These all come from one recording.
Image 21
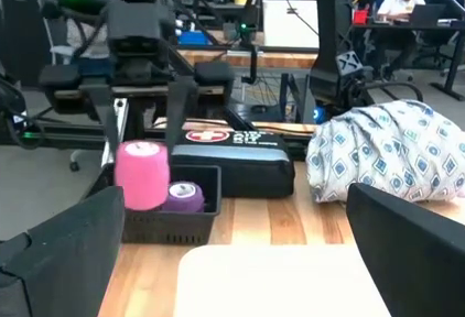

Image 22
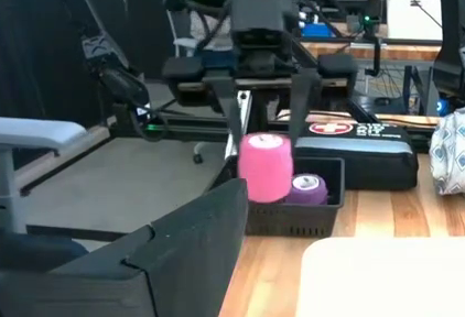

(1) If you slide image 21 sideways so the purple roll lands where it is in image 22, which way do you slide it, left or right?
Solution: right
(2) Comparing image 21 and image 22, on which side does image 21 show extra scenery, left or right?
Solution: right
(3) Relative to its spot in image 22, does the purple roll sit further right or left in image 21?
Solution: left
